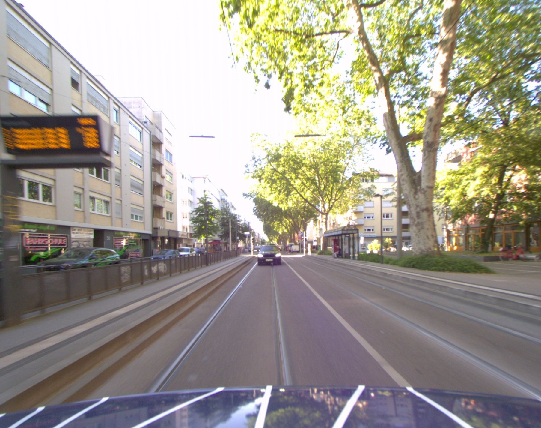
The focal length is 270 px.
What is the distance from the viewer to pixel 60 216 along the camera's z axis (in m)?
17.6

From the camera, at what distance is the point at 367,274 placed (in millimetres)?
13458

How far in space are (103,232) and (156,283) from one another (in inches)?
586

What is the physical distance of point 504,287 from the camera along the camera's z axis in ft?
26.9

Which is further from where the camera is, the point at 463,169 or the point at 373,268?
the point at 463,169

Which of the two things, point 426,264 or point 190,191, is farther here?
point 190,191

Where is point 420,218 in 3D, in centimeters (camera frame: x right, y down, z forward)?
(734, 26, 1343)

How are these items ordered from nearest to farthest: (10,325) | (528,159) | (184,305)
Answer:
(10,325) < (184,305) < (528,159)

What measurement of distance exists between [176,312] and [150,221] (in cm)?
2739

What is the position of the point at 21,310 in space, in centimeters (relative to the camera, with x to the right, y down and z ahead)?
(-462, 179, 484)

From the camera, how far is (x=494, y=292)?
7.15 m

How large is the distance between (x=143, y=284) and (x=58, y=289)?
3971 millimetres

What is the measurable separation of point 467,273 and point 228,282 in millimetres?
10616

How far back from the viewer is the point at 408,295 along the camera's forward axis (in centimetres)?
849

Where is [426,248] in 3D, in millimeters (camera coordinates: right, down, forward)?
(7676, 1758, 13398)

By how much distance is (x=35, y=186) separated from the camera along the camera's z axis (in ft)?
61.1

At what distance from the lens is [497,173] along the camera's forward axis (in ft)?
74.7

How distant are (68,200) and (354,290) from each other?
19063mm

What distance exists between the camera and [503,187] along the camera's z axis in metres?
22.8

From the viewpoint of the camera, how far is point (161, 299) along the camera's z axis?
715cm

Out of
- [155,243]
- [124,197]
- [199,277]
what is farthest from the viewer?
[155,243]

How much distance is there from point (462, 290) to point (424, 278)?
9.49 ft

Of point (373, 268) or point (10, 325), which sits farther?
point (373, 268)
